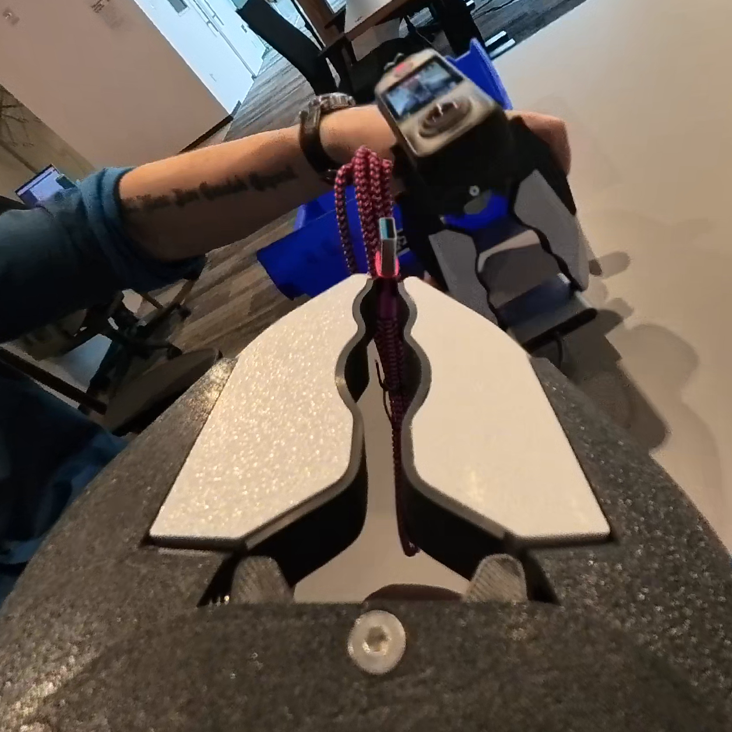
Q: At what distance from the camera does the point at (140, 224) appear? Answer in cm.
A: Approx. 42 cm
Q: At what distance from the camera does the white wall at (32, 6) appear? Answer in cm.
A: Approx. 466 cm
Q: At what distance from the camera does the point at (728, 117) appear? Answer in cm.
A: Approx. 35 cm
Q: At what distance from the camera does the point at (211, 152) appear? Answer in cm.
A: Approx. 39 cm
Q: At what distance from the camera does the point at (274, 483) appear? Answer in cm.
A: Approx. 7 cm
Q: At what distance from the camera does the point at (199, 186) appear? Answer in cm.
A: Approx. 40 cm
